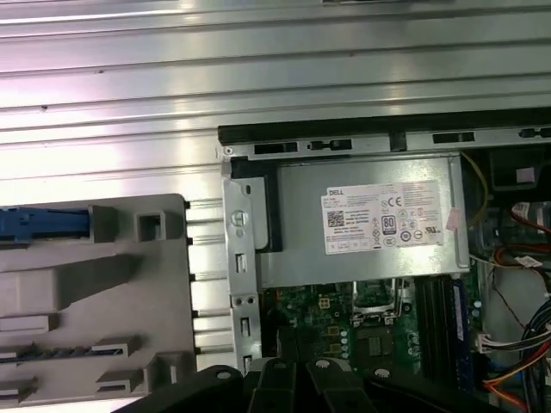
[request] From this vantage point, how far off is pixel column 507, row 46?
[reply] 393 mm
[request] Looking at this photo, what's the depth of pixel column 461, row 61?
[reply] 391 mm
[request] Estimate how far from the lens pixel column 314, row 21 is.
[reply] 389 mm
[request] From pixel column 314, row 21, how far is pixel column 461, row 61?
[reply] 176 mm
